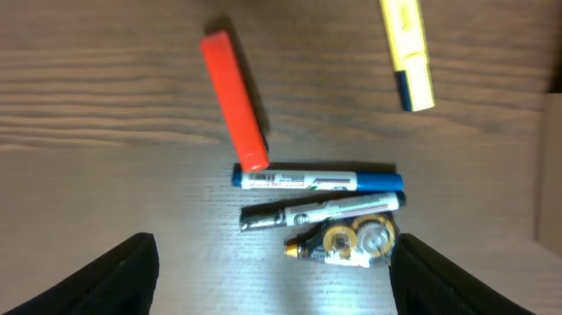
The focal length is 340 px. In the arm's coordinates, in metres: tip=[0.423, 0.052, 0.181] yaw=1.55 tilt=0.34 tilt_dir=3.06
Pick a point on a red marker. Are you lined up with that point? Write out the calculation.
Red marker: at (218, 49)
Spot straight below the gripper: (265, 156)
Gap right in the picture ~ -0.035 m
Gap up in the picture ~ 0.075 m
Picture right, in the arm's axes = (cos(yaw), sin(yaw)) = (cos(1.55), sin(1.55)) = (0.021, 1.000)
Picture up, in the arm's axes = (-sin(yaw), cos(yaw)) = (-1.000, 0.021)
Move = gap right * picture right + gap up * picture up = -0.035 * (0.021, 1.000) + 0.075 * (-1.000, 0.021) = (-0.076, -0.033) m
Goal = tip + move = (0.423, 0.052) + (-0.076, -0.033) = (0.347, 0.019) m
Length of the move = sqrt((-0.076)**2 + (-0.033)**2) = 0.083 m
Lined up (within 0.02 m)? 0.083 >= 0.02, so no
